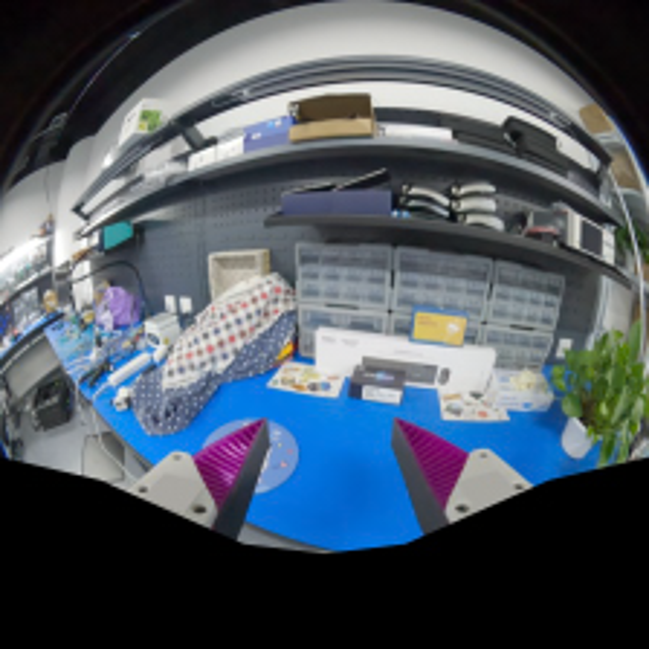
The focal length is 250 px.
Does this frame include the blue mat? yep
